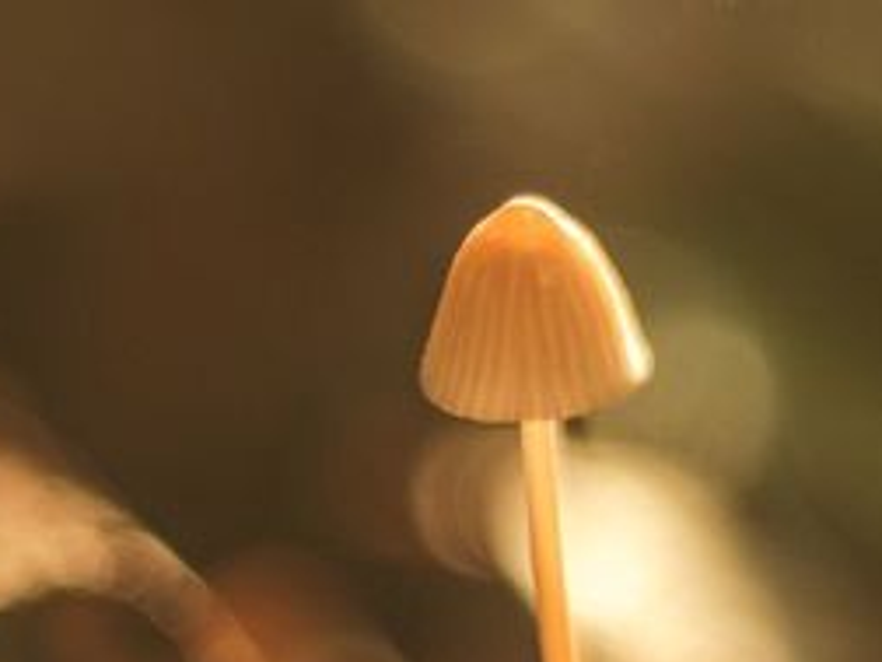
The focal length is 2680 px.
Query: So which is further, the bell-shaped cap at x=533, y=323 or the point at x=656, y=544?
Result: The point at x=656, y=544 is the more distant one.
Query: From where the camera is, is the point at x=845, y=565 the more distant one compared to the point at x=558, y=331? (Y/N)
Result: Y
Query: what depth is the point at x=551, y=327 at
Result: The point at x=551, y=327 sits about 5.0 inches away.
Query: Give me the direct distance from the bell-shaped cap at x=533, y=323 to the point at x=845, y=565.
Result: That's roughly 2.7 inches.
